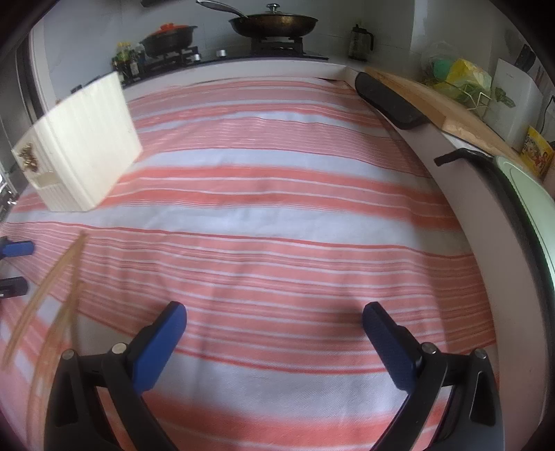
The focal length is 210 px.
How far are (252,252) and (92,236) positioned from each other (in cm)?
16.0

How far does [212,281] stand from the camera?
12.5 centimetres

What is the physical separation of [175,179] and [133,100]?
567mm

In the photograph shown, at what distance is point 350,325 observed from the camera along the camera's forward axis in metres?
0.108

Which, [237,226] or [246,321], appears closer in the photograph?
[246,321]

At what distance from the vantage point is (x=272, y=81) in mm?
408

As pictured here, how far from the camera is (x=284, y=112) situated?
0.265 metres

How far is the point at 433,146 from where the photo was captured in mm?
159

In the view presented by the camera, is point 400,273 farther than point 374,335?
Yes

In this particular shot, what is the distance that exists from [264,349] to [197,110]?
370 millimetres

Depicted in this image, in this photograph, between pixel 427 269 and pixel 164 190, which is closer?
pixel 427 269

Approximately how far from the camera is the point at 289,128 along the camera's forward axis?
0.773 ft

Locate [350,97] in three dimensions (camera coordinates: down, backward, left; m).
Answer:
(-0.289, -0.343, -0.155)

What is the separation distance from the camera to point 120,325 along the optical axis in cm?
10.5

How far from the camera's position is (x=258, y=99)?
1.037ft

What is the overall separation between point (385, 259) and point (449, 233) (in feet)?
0.275

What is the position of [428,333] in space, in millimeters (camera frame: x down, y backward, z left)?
(59, -98, -97)

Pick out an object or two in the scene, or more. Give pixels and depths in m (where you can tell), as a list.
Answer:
- wooden board (437, 103)
- dark glass jug (360, 43)
- red lid (168, 27)
- lidded frying pan (273, 23)
- yellow-green bag (465, 74)
- striped cloth (277, 194): 0.167 m
